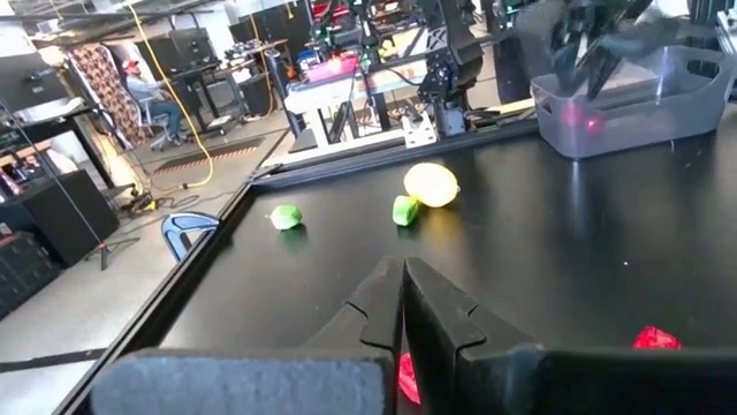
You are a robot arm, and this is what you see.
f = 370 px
> Does the width of the glossy yellow-orange oval lemon located at (431, 183) exceed 39 millimeters? True or false?
true
> Guess how far the glossy yellow-orange oval lemon located at (431, 183) is from the lens. In mm, please. Tell me briefly.
Its depth is about 438 millimeters.
